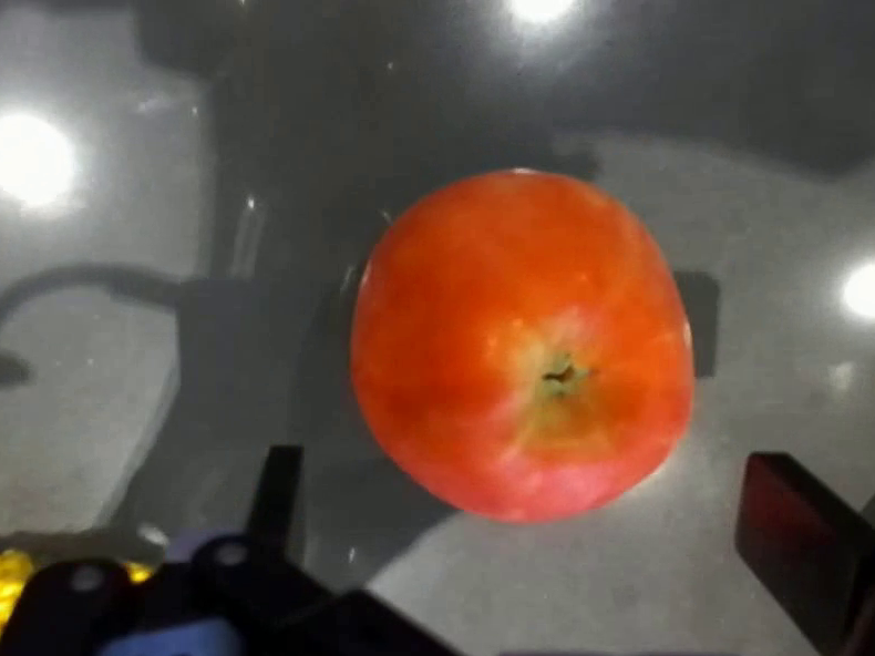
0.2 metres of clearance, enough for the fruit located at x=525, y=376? yes
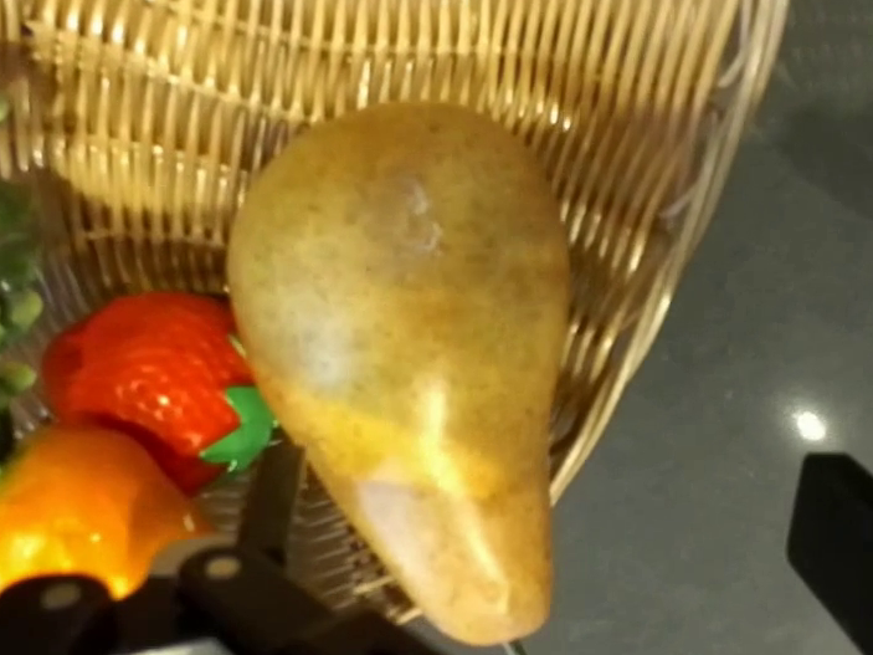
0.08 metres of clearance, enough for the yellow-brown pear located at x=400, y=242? yes
